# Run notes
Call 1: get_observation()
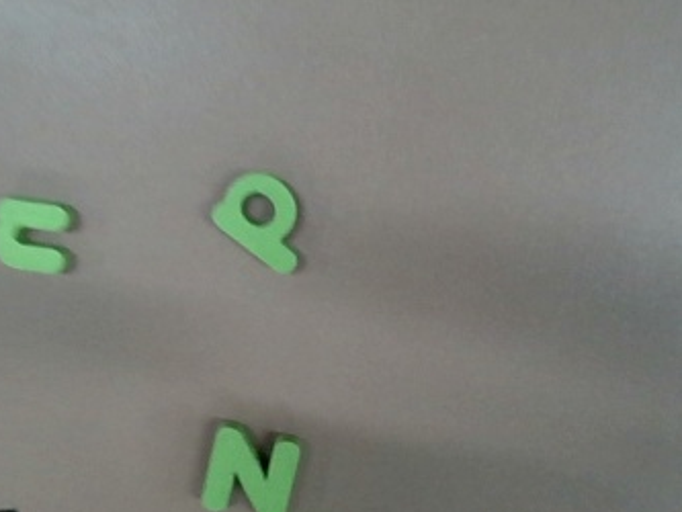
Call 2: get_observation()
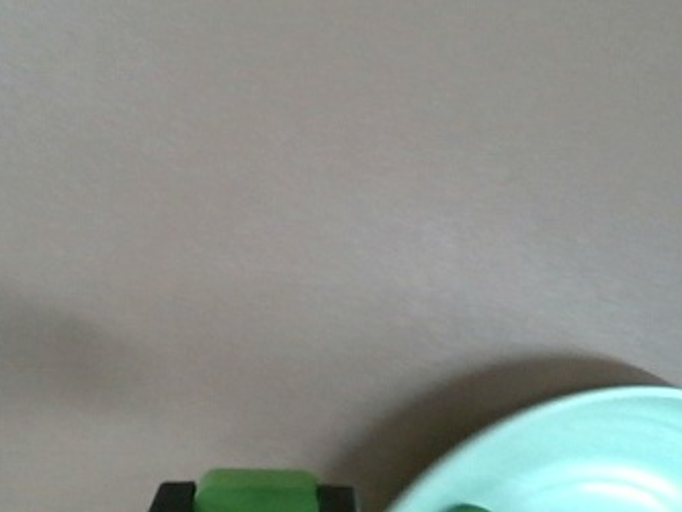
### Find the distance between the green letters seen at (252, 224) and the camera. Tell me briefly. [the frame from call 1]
That's 26.1 cm.

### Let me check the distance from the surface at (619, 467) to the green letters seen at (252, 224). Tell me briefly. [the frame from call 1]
Best guess: 15.6 cm.

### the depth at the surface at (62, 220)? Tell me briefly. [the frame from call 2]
Its depth is about 22.3 cm.

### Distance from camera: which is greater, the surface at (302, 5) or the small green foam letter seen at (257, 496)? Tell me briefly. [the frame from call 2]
the surface at (302, 5)

